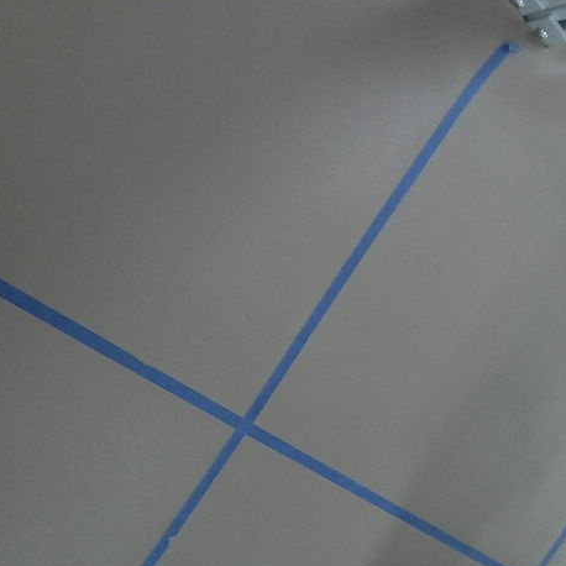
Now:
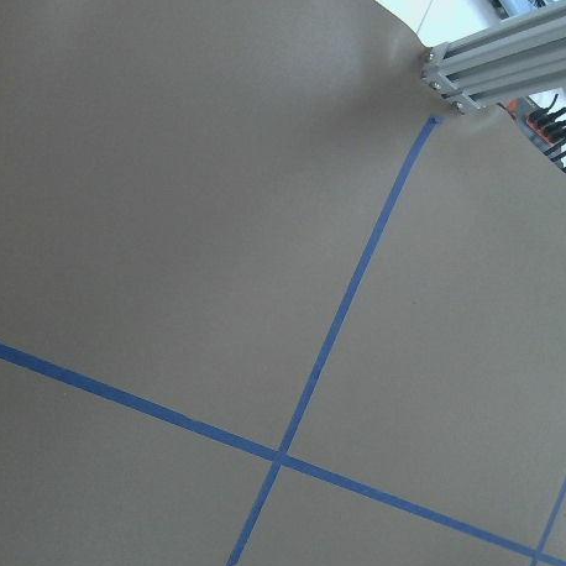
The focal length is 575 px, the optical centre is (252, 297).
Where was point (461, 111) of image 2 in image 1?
[544, 43]
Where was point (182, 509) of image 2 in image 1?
[117, 464]
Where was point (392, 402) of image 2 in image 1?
[392, 384]
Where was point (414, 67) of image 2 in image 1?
out of view
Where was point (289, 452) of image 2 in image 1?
[258, 422]
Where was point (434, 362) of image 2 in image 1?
[451, 347]
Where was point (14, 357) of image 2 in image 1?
out of view
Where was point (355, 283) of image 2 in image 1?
[371, 236]
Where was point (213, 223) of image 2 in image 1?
[203, 128]
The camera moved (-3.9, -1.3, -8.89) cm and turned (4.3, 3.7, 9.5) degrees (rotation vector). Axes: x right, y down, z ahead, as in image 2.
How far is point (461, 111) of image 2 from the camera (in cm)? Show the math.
Match in image 1: (544, 43)
Lens distortion: small
With the camera's turn undone = (544, 43) rotated by (-4.3, -3.7, -9.5) degrees = (451, 60)
Shift in y = 60 − 111 = -51 px
Pixels from centre = 60 − 297 = -237 px
Depth = (focal length × move down − pixels from centre × move ahead) / shift = (575 × (-1.3) − (-237) × (-8.89)) / (-51) = (-747.5 − 2106.93) / (-51) = -2854.43 / (-51) = 56.0 cm
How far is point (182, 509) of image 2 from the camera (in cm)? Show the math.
Match in image 1: (117, 464)
Lens distortion: small
With the camera's turn undone = (117, 464) rotated by (-4.3, -3.7, -9.5) degrees = (108, 539)
Shift in x = 108 − 182 = -74 px
Pixels from centre = 108 − 252 = -144 px
Depth = (focal length × move right − pixels from centre × move ahead) / shift = (575 × (-3.9) − (-144) × (-8.89)) / (-74) = (-2242.5 − 1280.16) / (-74) = -3522.66 / (-74) = 47.6 cm
